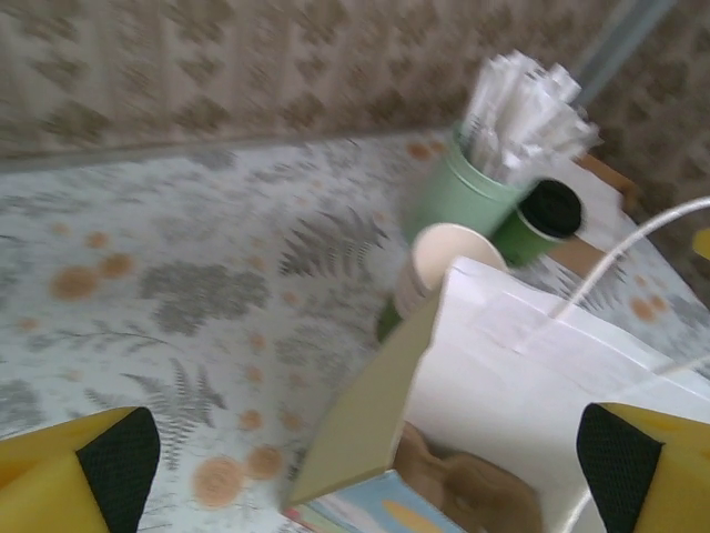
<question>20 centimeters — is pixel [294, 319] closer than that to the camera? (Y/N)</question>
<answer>N</answer>
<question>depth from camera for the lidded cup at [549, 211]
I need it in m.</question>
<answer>It's roughly 0.500 meters from the lens.</answer>
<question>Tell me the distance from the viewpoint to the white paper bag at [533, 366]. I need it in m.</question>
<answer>The camera is 0.270 meters from the white paper bag at [533, 366].</answer>
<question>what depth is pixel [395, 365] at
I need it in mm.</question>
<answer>It's 221 millimeters away.</answer>
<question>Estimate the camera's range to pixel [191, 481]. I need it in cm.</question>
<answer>That's 36.4 centimeters.</answer>
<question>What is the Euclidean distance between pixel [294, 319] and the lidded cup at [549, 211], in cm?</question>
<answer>That's roughly 31.7 centimeters.</answer>
